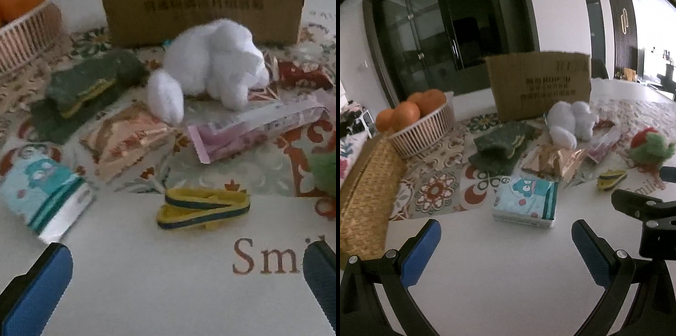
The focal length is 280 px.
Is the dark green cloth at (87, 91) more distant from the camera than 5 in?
Yes.
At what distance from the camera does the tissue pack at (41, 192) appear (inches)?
Roughly 7.3 in.
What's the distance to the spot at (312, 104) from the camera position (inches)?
Roughly 8.2 in.
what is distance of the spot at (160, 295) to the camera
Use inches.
Roughly 6.3 in.
